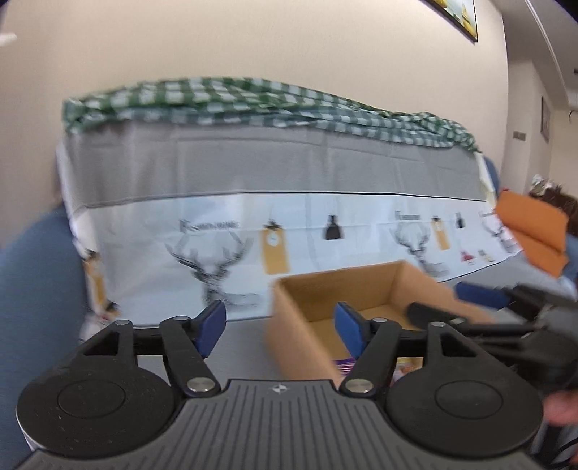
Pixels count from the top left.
1. Camera-to-pixel (434, 201) range? Tell me briefly.
Close to 87.0 centimeters.
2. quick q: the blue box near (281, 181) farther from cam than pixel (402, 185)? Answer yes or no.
The camera can't see the blue box from here.
